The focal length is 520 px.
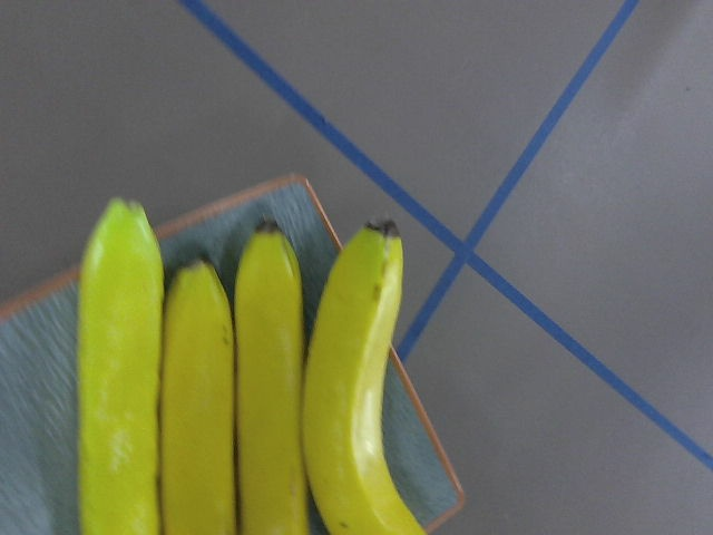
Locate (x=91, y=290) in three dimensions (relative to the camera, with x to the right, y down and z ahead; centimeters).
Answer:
(-11.7, 0.9, 22.8)

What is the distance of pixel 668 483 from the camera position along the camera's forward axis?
0.443 metres

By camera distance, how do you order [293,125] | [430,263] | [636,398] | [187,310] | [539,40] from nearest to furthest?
1. [187,310]
2. [293,125]
3. [430,263]
4. [539,40]
5. [636,398]

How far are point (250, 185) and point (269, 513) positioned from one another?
18.9 centimetres

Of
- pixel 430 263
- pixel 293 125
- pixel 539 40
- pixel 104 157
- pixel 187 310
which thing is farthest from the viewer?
pixel 539 40

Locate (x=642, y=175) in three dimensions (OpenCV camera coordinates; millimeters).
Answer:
(239, -79, 431)

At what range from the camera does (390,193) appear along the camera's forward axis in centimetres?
35.7

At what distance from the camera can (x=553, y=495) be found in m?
0.403

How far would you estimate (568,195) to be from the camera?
407 millimetres

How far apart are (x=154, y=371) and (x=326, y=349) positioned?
83 mm

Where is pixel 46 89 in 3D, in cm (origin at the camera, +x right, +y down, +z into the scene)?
(-17.4, -10.1, 28.8)

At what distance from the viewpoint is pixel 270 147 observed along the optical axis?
0.330 m

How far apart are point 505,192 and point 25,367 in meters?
0.322

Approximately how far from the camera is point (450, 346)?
1.225 feet

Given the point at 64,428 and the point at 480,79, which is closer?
the point at 64,428

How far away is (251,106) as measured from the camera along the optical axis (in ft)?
1.067

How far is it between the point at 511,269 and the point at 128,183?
0.270m

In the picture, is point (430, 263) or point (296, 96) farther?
point (430, 263)

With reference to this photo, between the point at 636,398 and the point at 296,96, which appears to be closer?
the point at 296,96

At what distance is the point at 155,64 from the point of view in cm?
30.6

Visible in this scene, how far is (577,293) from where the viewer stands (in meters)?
0.410

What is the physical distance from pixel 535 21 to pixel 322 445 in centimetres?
34.5

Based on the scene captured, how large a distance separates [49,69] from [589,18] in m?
0.388
